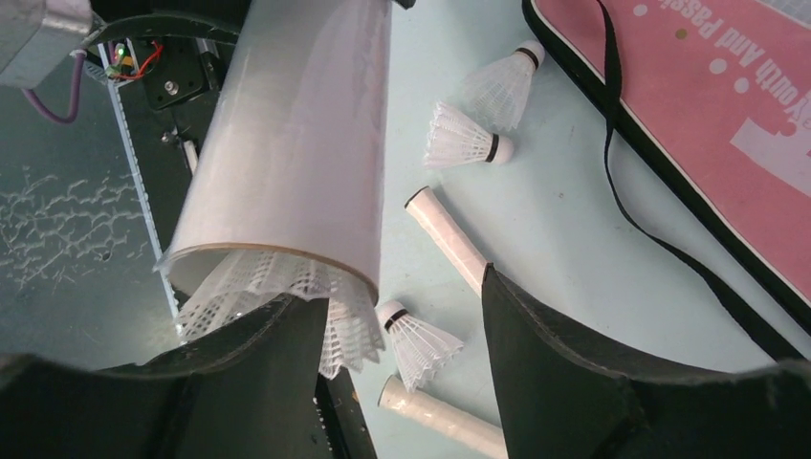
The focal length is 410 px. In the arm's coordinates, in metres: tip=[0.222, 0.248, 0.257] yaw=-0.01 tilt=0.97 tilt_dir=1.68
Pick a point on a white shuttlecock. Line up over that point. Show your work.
White shuttlecock: at (463, 143)
Spot straight below the gripper: (450, 264)
Gap right in the picture ≈ 0.013 m
Gap up in the picture ≈ 0.107 m
Picture right, in the arm's axes = (cos(yaw), sin(yaw)) = (cos(-0.01), sin(-0.01)) = (1.000, -0.010)
Picture up, in the arm's axes = (-sin(yaw), cos(yaw)) = (0.010, 1.000)
Move = gap right * picture right + gap up * picture up = 0.013 * (1.000, -0.010) + 0.107 * (0.010, 1.000) = (0.014, 0.107) m
Goal = tip + move = (0.222, 0.248) + (0.014, 0.107) = (0.236, 0.355) m
Distance to move = sqrt(0.014^2 + 0.107^2) = 0.108 m
Already lined up (within 0.02 m)? 0.108 >= 0.02, so no
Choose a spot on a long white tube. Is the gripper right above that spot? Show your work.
Long white tube: at (418, 406)
Spot straight below the gripper: (450, 264)
Gap right in the picture ≈ -0.030 m
Gap up in the picture ≈ -0.127 m
Picture right, in the arm's axes = (cos(yaw), sin(yaw)) = (cos(-0.01), sin(-0.01)) = (1.000, -0.010)
Picture up, in the arm's axes = (-sin(yaw), cos(yaw)) = (0.010, 1.000)
Move = gap right * picture right + gap up * picture up = -0.030 * (1.000, -0.010) + (-0.127) * (0.010, 1.000) = (-0.031, -0.127) m
Goal = tip + move = (0.222, 0.248) + (-0.031, -0.127) = (0.191, 0.121) m
Distance to move = sqrt((-0.031)^2 + (-0.127)^2) = 0.131 m
Lined up (within 0.02 m)? 0.131 >= 0.02, so no
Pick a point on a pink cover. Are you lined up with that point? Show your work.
Pink cover: at (713, 53)
Spot straight below the gripper: (450, 264)
Gap right in the picture ≈ 0.214 m
Gap up in the picture ≈ 0.171 m
Picture right, in the arm's axes = (cos(yaw), sin(yaw)) = (cos(-0.01), sin(-0.01)) = (1.000, -0.010)
Picture up, in the arm's axes = (-sin(yaw), cos(yaw)) = (0.010, 1.000)
Move = gap right * picture right + gap up * picture up = 0.214 * (1.000, -0.010) + 0.171 * (0.010, 1.000) = (0.216, 0.169) m
Goal = tip + move = (0.222, 0.248) + (0.216, 0.169) = (0.438, 0.417) m
Distance to move = sqrt(0.216^2 + 0.169^2) = 0.274 m
Lined up (within 0.02 m)? 0.274 >= 0.02, so no
